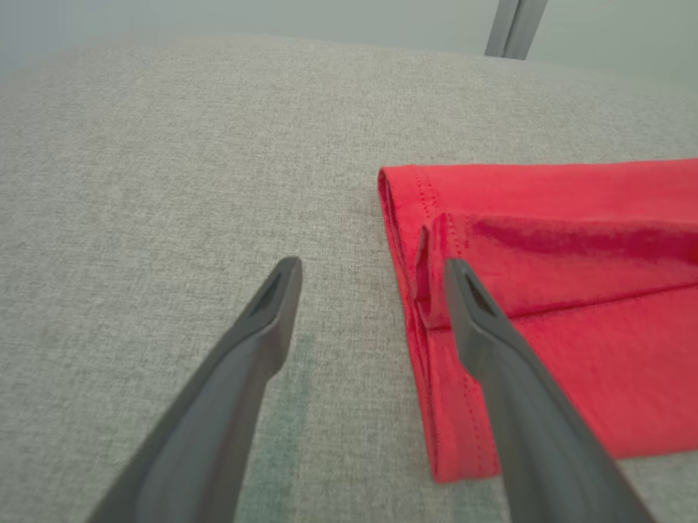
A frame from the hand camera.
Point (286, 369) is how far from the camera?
12.3 centimeters.
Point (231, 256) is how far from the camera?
15.0 centimeters.
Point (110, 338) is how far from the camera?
12.7 centimeters.
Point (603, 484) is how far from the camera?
5.1 centimeters.
